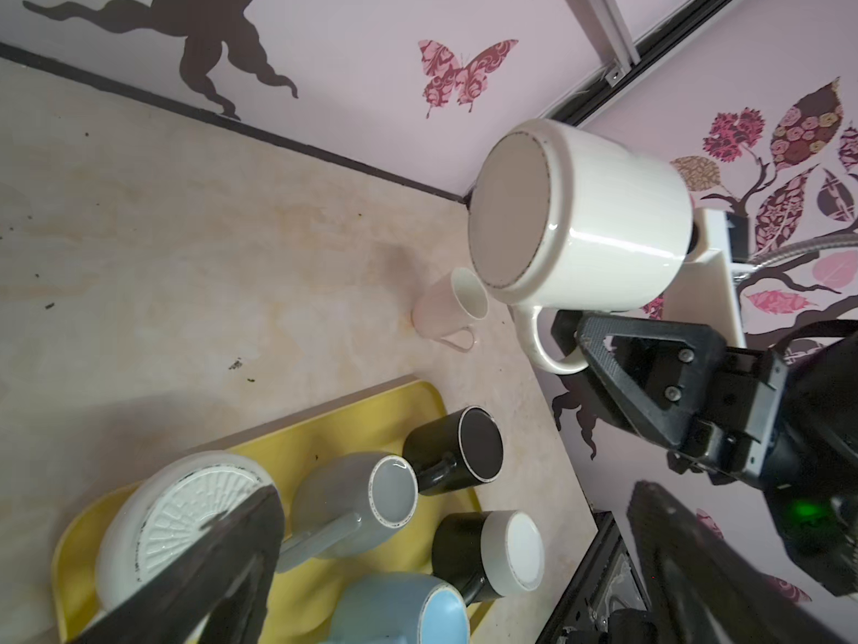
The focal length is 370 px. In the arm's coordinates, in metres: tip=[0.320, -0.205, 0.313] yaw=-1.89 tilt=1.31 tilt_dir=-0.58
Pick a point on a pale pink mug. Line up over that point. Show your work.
Pale pink mug: at (445, 306)
Spot straight below the gripper: (154, 599)
Gap right in the image ≈ 0.188 m
Gap up in the image ≈ 0.313 m
Image right, in the arm's axes = (cos(yaw), sin(yaw)) = (cos(-1.89), sin(-1.89)) = (-0.314, -0.949)
Image up, in the arm's axes = (-sin(yaw), cos(yaw)) = (0.949, -0.314)
Move = gap right * image right + gap up * image up = 0.188 * (-0.314, -0.949) + 0.313 * (0.949, -0.314) = (0.238, -0.277) m
New position = tip + move = (0.320, -0.205) + (0.238, -0.277) = (0.558, -0.482) m
Length of the move = sqrt(0.238^2 + (-0.277)^2) = 0.365 m
Lined up before the move (within 0.02 m)? 0.365 >= 0.02, so no
